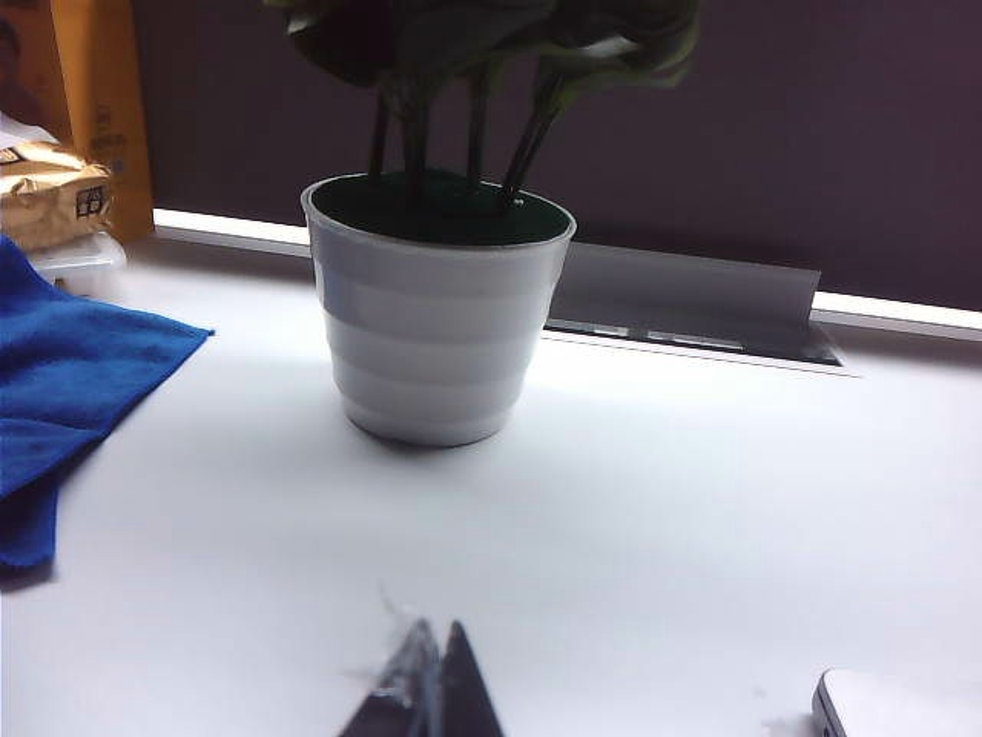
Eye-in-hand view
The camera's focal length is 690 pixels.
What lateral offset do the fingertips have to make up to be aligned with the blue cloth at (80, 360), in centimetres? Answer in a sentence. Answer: The off-center distance of the blue cloth at (80, 360) from the gripper centerline is 26.8 centimetres to the left.
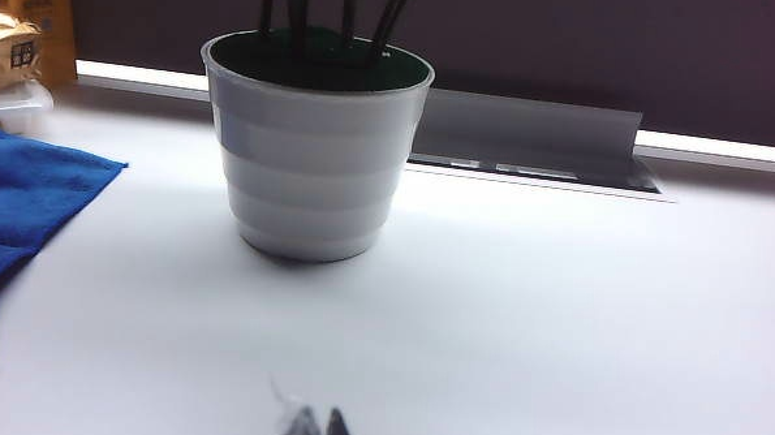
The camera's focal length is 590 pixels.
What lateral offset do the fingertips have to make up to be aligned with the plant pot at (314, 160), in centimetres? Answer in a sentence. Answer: The off-center distance of the plant pot at (314, 160) from the gripper centerline is 3.2 centimetres to the left.
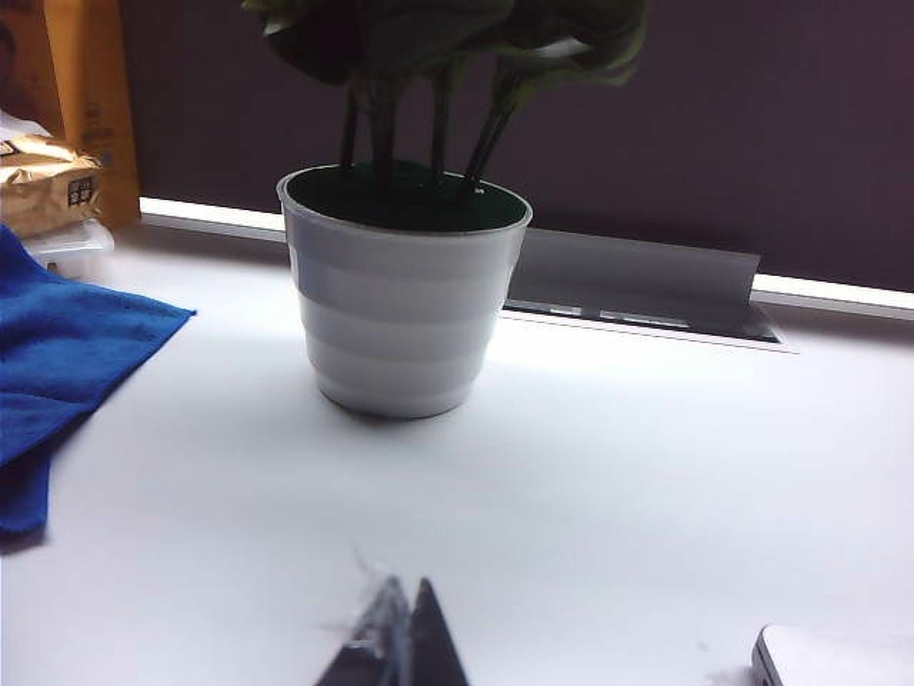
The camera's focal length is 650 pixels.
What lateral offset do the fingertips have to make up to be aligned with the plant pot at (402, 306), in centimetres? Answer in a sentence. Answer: The off-center distance of the plant pot at (402, 306) from the gripper centerline is 3.1 centimetres to the left.
